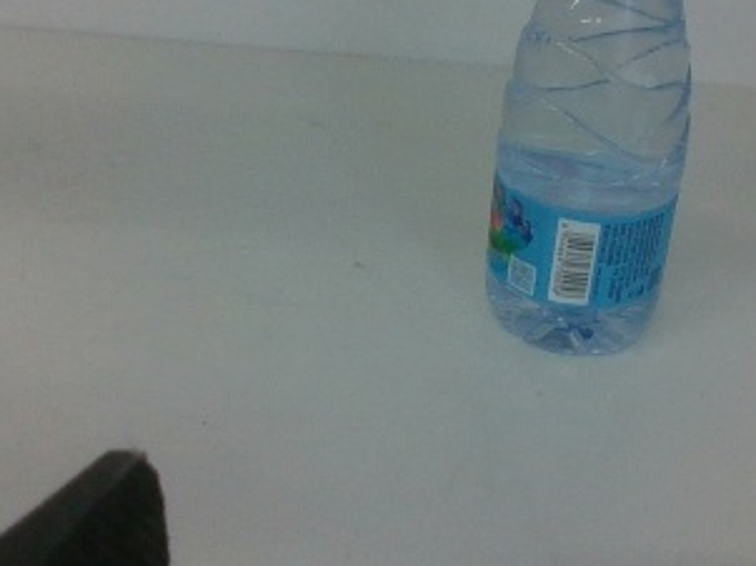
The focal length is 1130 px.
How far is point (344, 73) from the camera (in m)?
0.617
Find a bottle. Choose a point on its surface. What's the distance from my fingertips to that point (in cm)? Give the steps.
Where the fingertips would meet: at (504, 522), depth ≈ 11.9 cm
Bottle: at (599, 86), depth ≈ 36.7 cm
Ahead = object depth − fingertip depth = 36.7 − 11.9 = 24.8 cm
Right of the fingertips ≈ 4.5 cm
Down from the fingertips ≈ -7.5 cm
Distance = √(ahead² + right² + down²) = √(24.8² + 4.5² + (-7.5)²) = 26.3 cm
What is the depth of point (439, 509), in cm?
34.4
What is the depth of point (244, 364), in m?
0.394
